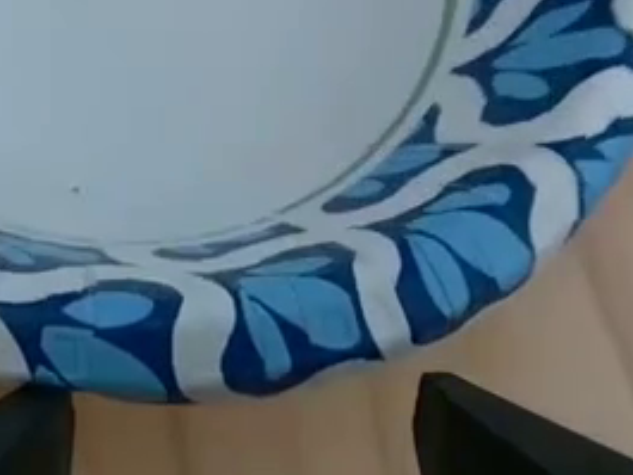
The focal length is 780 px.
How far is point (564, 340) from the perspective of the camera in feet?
0.585

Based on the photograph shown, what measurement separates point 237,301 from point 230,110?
0.059 m

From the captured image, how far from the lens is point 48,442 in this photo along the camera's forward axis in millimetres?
85

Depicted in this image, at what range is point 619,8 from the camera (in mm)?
127

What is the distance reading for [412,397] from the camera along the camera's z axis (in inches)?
6.53

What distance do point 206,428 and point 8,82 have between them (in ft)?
0.255

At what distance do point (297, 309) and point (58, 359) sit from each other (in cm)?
3.0

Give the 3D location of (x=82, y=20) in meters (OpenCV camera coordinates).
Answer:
(-0.044, -0.041, 0.144)

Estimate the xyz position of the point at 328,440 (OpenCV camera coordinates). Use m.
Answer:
(0.002, 0.041, 0.159)

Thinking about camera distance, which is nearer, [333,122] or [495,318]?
[333,122]

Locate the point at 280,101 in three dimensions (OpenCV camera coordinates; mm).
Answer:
(-7, -25, 147)

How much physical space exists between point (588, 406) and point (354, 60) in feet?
0.286

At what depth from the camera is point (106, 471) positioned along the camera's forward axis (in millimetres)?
147

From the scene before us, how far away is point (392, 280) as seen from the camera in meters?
0.103

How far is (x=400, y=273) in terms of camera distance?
0.104 m

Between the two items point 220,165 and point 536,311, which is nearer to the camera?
point 220,165

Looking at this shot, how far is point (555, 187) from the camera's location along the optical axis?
114 mm

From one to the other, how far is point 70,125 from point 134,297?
0.184ft

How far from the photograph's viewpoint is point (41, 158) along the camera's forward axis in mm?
134
